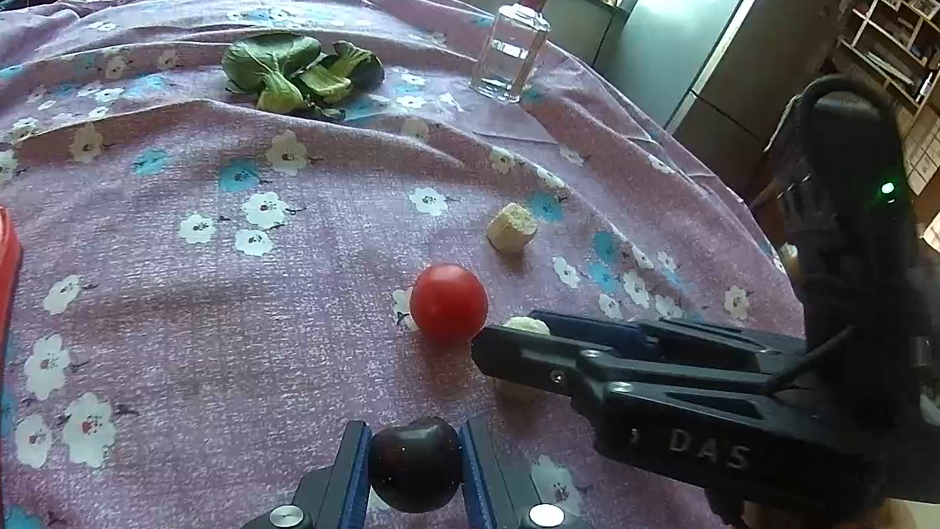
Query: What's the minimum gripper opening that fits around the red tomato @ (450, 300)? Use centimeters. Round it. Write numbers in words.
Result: three centimetres
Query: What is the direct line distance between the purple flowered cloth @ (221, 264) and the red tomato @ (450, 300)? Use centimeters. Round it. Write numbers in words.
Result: ten centimetres
